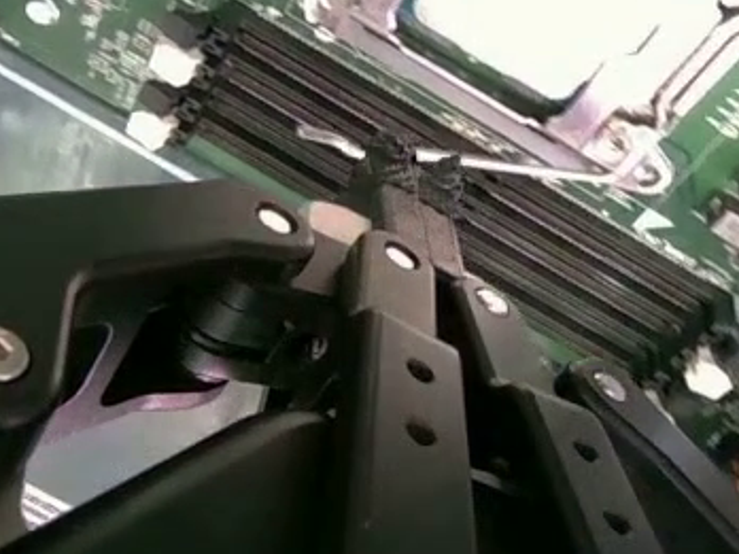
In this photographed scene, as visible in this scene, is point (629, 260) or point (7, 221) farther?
point (629, 260)

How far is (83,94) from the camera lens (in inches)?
8.72

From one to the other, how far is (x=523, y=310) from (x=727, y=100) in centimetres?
7.4

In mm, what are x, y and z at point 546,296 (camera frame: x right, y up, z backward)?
(46, -5, -222)

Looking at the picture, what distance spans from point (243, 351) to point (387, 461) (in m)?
0.039

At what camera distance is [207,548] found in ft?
0.223

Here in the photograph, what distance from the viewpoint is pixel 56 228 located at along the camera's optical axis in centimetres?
8.8

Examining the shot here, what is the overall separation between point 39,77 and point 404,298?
0.152 m

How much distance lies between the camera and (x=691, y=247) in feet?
0.668

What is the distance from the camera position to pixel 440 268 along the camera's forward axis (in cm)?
13.1

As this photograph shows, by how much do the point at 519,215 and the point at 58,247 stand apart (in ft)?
0.465

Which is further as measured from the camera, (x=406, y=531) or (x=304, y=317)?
(x=304, y=317)

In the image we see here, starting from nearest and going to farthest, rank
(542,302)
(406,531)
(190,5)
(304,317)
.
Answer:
(406,531) < (304,317) < (190,5) < (542,302)

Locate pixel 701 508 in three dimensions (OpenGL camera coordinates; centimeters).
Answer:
(4.0, -2.8, -10.3)

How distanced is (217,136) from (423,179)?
0.259ft

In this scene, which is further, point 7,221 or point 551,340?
point 551,340

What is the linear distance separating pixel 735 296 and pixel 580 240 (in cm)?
3.9

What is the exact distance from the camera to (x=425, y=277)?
0.394 feet

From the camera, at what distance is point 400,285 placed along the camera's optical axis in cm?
11.3

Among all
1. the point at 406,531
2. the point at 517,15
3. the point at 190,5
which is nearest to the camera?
the point at 406,531

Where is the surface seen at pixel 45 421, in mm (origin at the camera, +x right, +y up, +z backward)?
(-27, -12, -70)

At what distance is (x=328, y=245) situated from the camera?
0.124 metres

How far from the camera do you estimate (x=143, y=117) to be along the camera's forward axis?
200 millimetres
